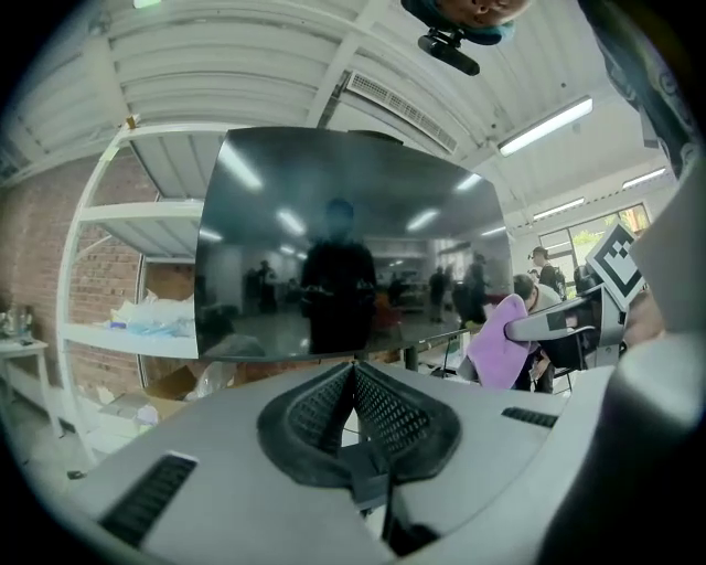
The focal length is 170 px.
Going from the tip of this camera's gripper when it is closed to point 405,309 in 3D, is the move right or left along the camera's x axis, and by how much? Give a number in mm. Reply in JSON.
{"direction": "right", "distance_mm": 159}

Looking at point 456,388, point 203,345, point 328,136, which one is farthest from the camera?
point 328,136

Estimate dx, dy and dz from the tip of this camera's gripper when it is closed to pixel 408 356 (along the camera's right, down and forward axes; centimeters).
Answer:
(22.6, 27.0, 51.0)

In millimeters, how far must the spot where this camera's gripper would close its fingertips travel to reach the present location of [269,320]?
357

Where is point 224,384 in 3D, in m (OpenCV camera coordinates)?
(-0.447, 0.378, 0.444)

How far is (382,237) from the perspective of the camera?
0.485m

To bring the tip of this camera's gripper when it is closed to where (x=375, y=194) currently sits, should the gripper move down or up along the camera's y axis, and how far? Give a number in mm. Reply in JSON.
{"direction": "up", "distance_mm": 315}

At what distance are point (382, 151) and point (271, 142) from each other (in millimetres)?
380

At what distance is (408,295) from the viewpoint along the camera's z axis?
49.9 centimetres

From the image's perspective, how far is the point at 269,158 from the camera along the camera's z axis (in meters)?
0.412

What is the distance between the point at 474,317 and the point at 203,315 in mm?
914

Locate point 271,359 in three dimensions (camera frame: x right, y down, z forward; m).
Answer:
(-0.204, 0.211, 0.381)

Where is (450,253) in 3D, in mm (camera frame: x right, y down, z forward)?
(365, -90, 556)

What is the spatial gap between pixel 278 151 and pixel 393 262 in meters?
0.497

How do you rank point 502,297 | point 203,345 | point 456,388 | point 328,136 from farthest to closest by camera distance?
point 502,297 → point 328,136 → point 203,345 → point 456,388

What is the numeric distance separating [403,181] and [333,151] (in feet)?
0.841

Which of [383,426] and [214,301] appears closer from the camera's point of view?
[383,426]

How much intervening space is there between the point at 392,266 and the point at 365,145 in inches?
17.51

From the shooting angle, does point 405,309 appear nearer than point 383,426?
No

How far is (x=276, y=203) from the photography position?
412mm

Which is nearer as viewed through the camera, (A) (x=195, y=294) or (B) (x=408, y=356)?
(A) (x=195, y=294)

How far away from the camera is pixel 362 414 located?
0.307 feet

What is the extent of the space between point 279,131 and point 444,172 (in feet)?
2.159

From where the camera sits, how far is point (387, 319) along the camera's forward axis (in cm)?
47.6

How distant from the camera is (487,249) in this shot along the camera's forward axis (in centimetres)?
61.8

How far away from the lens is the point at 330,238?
0.446 meters

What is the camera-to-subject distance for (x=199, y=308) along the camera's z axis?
0.338 metres
